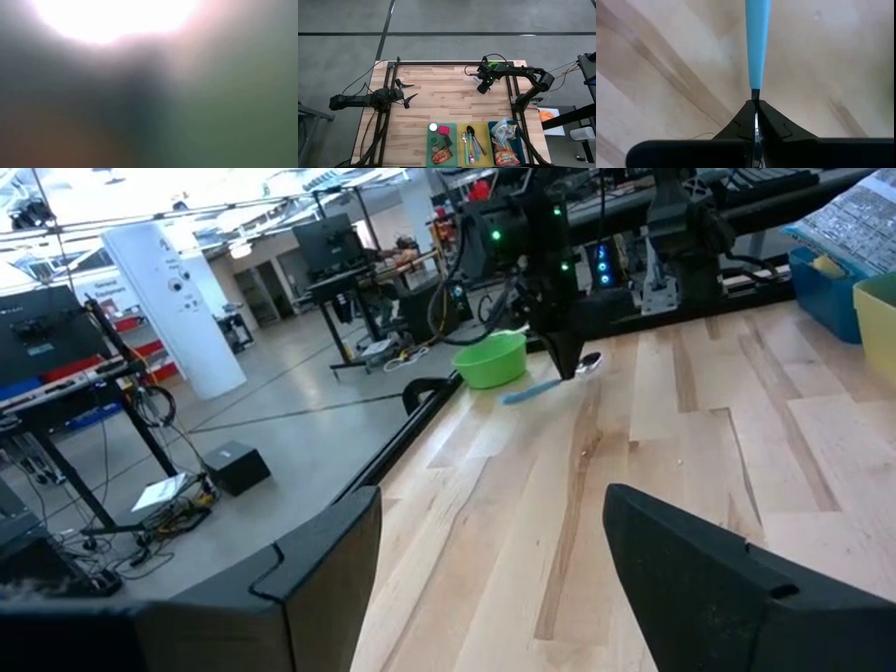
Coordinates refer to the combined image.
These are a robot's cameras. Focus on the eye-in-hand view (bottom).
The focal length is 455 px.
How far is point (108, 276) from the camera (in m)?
4.57
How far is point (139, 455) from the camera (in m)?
4.22
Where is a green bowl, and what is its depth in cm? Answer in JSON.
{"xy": [492, 360], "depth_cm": 68.0}
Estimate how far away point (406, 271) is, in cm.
468.1
